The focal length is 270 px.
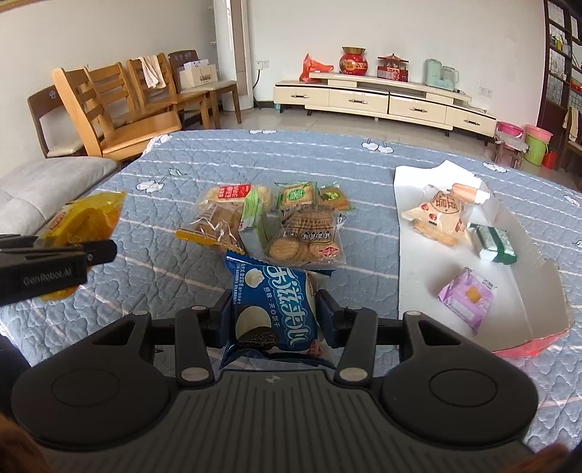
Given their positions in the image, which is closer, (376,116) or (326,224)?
(326,224)

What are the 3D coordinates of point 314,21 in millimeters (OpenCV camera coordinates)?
(332, -2155, 2133)

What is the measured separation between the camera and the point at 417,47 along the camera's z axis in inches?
75.91

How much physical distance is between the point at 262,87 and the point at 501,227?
3042mm

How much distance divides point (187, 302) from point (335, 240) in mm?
157

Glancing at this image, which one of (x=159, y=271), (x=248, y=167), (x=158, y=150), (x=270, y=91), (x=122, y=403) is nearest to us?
(x=122, y=403)

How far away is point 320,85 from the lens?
234.6cm

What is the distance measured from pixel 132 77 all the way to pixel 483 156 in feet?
9.564

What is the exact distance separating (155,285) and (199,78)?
238.6 centimetres

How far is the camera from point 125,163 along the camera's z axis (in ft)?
3.149

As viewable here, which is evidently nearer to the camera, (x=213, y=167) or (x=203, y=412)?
(x=203, y=412)

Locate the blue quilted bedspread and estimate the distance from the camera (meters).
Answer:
(364, 167), 0.427 meters

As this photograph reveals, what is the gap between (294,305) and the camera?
119mm

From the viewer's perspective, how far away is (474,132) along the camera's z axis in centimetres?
207.5

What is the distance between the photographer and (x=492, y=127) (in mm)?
1879

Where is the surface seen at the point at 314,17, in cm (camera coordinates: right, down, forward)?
(32.9, -219.8, 210.3)

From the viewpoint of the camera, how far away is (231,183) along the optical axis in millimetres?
403

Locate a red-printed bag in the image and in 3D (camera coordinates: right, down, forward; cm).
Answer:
(440, 215), at (17.4, -2.3, 26.6)

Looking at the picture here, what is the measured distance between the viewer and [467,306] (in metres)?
0.201
